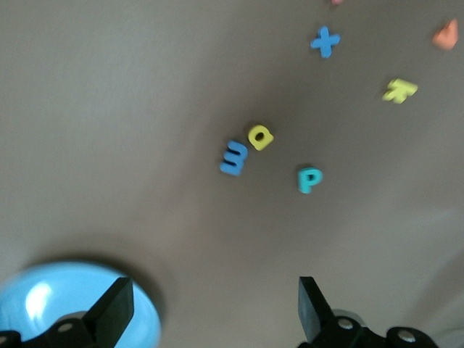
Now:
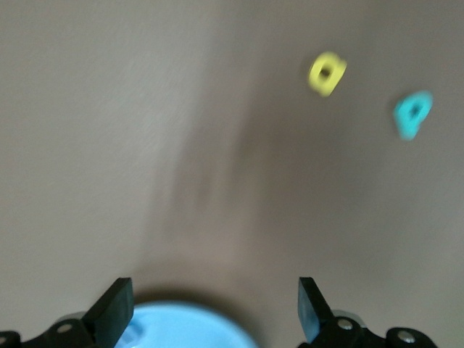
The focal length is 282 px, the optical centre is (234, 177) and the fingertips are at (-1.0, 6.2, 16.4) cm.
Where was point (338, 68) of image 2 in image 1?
[268, 137]
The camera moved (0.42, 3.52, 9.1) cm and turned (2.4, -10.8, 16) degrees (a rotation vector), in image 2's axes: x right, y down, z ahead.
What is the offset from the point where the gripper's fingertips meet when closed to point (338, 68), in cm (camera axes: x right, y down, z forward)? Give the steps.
In image 1: (268, 137)
Lens distortion: small
With the camera's turn undone = (268, 137) rotated by (-2.4, 10.8, -16) degrees = (311, 132)
Parallax in y = 132 − 68 = 64 px
Pixels from centre = 132 − 177 = -45 px
Depth = (focal length × move down − pixels from centre × move ahead) ÷ parallax = (282 × 3.52 − (-45) × 9.1) ÷ 64 = (992.64 − (-409.5)) ÷ 64 = 1402.14 ÷ 64 = 21.9 cm
Right of the camera = (x − centre x) × depth ÷ focal length = (338 − 234) × 21.9 ÷ 282 = 8.1 cm
Down from the camera = (y − centre y) × depth ÷ focal length = (68 − 177) × 21.9 ÷ 282 = -8.5 cm
From the fingertips = (right, down, depth) − fingertips = (8.1, -8.5, 21.9) − (-1.0, 6.2, 16.4) = (9.1, -14.7, 5.5) cm
Between the fingers? no
